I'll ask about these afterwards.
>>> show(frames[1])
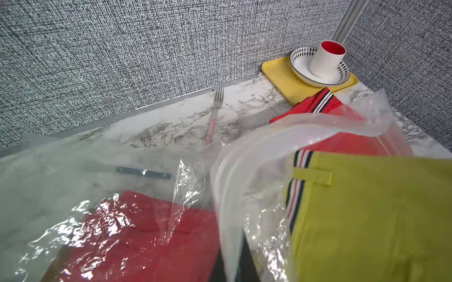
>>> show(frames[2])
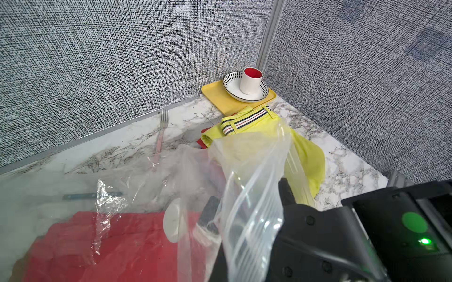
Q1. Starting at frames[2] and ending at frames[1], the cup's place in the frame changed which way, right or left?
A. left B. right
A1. B

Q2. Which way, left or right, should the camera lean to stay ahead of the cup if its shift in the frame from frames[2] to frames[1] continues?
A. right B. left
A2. A

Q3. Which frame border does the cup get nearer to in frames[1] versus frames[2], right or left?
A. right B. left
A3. A

